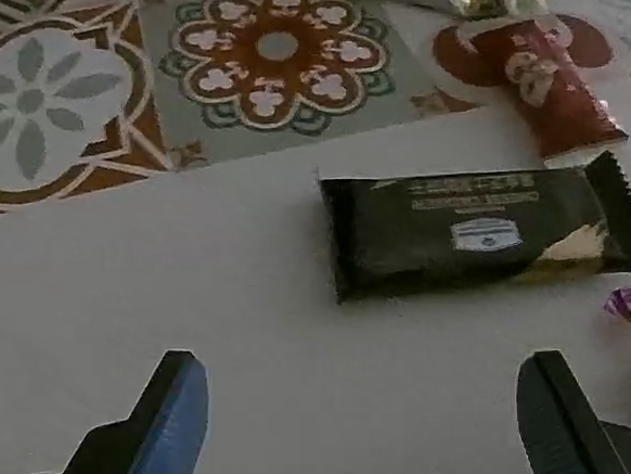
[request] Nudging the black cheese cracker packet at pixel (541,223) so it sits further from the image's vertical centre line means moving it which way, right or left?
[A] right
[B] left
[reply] A
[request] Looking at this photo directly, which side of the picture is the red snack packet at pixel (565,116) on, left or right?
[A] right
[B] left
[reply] A
